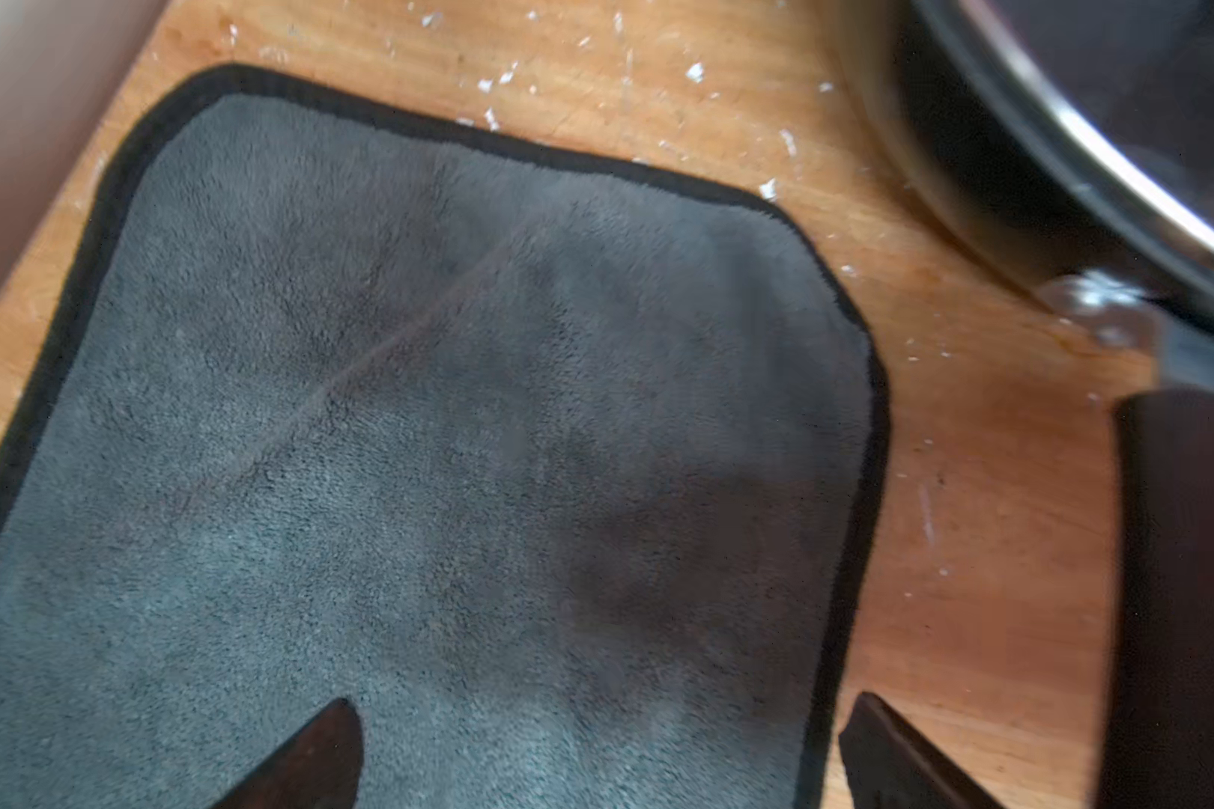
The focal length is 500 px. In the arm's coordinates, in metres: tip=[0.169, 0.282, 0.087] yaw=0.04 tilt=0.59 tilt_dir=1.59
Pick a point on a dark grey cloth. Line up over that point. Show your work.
Dark grey cloth: pixel (454, 450)
Going straight down, the gripper lands at: (606, 629)
Error right in the picture ≈ -0.053 m
Error up in the picture ≈ 0.056 m
Picture right, in the arm's axes = (cos(yaw), sin(yaw)) = (cos(0.04), sin(0.04)) = (0.999, 0.040)
Picture up, in the arm's axes = (-sin(yaw), cos(yaw)) = (-0.040, 0.999)
Move = error right × picture right + error up × picture up = -0.053 × (0.999, 0.040) + 0.056 × (-0.040, 0.999) = (-0.055, 0.054) m
New position = tip + move = (0.169, 0.282) + (-0.055, 0.054) = (0.114, 0.336) m
Distance to move = √((-0.055)² + 0.054²) = 0.077 m
Lined up before the move (within 0.02 m)? 0.077 ≥ 0.02, so no
